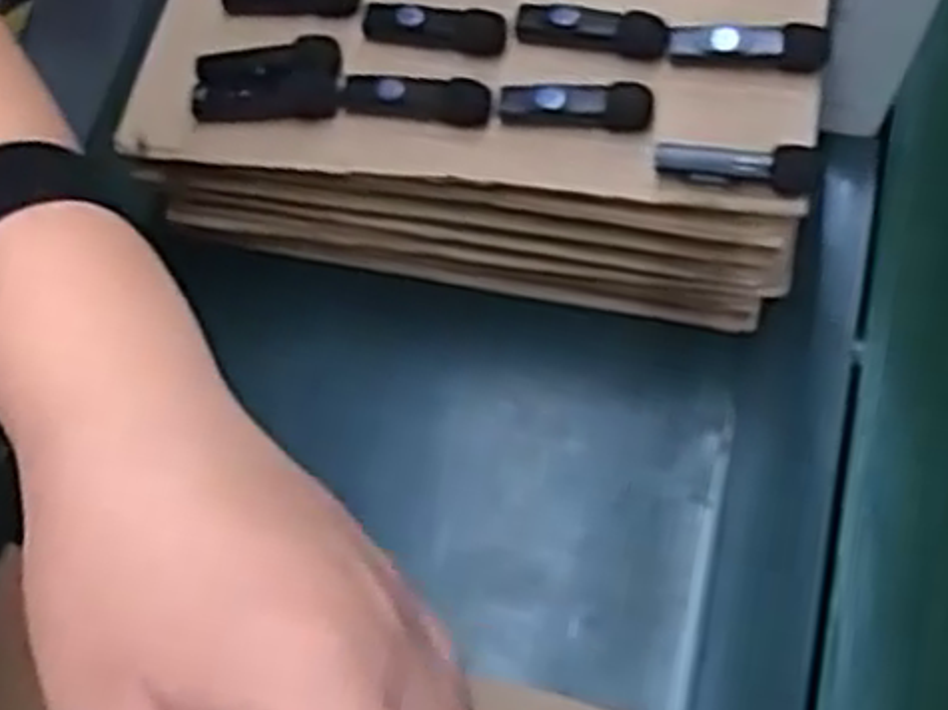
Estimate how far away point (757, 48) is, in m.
0.561
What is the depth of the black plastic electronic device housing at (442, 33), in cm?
60.2
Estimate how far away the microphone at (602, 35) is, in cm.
58.7
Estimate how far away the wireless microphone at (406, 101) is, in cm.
58.2
